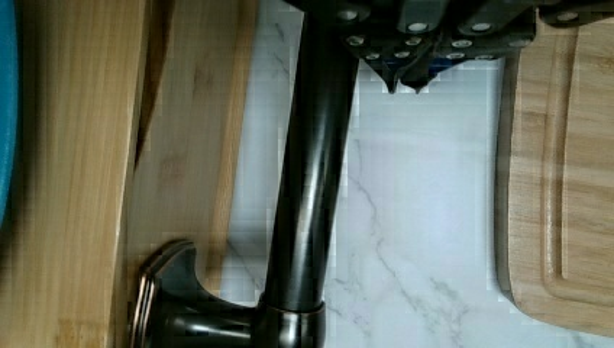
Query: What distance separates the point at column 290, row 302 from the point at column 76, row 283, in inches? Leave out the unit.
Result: 2.3
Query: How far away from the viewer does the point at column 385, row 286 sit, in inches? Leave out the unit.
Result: 9.3
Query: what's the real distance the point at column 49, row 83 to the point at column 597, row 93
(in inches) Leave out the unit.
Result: 8.6
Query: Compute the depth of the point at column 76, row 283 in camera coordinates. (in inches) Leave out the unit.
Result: 4.6
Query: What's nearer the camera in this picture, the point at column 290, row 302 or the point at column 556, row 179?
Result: point at column 290, row 302
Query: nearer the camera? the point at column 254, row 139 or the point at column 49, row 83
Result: point at column 49, row 83
